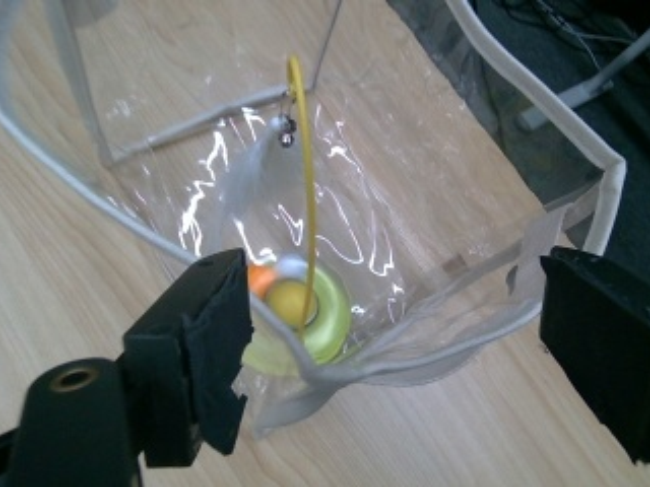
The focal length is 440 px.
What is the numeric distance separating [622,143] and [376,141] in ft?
5.065

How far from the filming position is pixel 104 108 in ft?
1.237

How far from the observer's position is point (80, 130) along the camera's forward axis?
363 mm

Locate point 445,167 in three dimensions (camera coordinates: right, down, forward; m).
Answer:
(0.124, -0.078, 0.443)

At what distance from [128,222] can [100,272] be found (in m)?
0.208

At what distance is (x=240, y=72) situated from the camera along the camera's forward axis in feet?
1.372

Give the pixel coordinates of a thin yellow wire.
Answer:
[309,195]

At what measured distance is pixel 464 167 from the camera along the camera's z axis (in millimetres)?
449

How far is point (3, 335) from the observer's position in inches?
11.99

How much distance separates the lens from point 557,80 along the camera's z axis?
1578mm

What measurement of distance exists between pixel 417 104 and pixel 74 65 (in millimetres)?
322

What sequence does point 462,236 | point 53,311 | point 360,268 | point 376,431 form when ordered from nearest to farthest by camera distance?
point 53,311 → point 376,431 → point 360,268 → point 462,236

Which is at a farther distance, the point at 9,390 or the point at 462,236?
the point at 462,236

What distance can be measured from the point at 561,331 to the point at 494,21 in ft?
6.012

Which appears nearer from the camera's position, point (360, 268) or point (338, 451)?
point (338, 451)

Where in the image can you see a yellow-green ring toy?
(321, 317)

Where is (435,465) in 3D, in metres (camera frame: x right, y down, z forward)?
(0.088, 0.176, 0.342)

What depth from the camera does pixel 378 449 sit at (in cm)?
33.6

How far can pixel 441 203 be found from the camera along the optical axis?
0.426m
